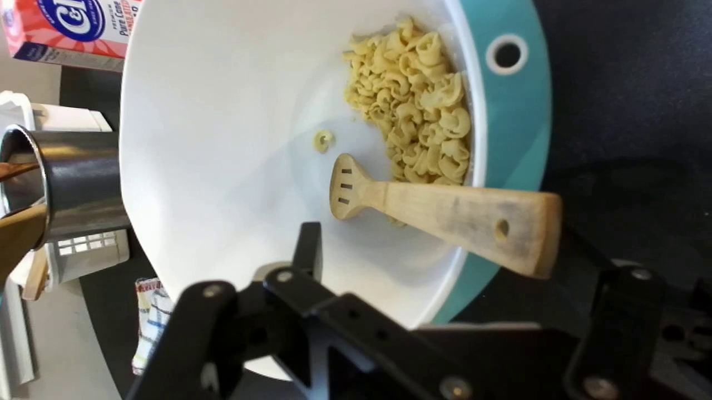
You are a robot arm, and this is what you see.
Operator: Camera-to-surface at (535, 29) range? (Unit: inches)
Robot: 6.1 inches
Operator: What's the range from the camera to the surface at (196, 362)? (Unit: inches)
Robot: 3.3 inches
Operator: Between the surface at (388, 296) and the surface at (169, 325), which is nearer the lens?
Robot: the surface at (169, 325)
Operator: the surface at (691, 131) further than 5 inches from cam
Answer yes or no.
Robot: yes
